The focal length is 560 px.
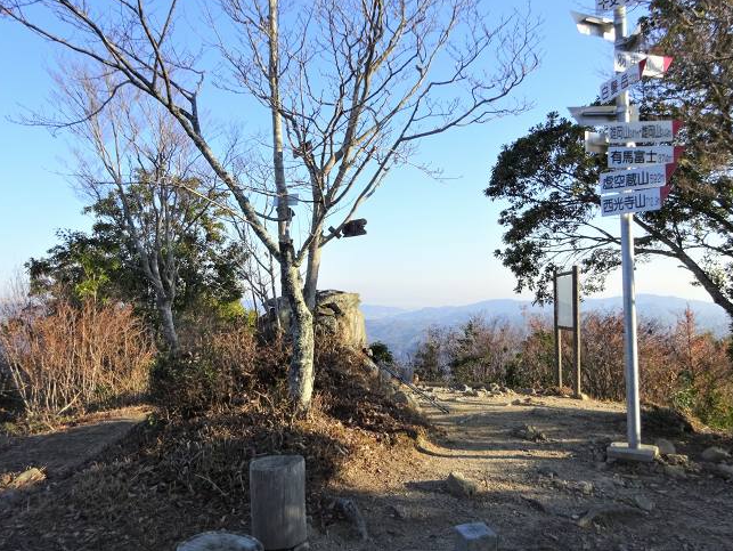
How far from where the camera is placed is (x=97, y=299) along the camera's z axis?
14.1m

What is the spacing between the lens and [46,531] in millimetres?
3839

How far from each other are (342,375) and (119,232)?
11.8 meters

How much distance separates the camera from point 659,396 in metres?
9.55

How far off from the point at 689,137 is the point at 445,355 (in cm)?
764

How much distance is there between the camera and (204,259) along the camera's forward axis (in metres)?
17.2

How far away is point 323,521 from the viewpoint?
13.0ft

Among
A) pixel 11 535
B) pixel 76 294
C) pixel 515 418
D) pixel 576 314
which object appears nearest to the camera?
pixel 11 535

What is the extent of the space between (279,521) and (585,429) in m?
4.01

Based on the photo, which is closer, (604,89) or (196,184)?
(604,89)

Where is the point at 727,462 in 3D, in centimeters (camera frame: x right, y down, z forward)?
(323, 167, 511)

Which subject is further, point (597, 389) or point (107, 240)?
point (107, 240)

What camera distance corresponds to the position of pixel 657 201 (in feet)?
16.0

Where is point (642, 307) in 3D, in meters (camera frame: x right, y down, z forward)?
(6.95, 0.80, 14.31)

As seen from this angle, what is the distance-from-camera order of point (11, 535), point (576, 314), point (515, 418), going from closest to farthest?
point (11, 535) < point (515, 418) < point (576, 314)

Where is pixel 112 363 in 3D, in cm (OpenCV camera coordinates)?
(-461, 159, 1012)

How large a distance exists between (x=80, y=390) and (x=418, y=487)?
689 cm

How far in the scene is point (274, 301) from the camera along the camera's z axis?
8.14 metres

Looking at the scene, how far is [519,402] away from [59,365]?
7060 mm

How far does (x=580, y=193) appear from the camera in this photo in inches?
422

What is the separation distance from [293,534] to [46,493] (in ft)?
7.89

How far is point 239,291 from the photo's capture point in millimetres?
17200
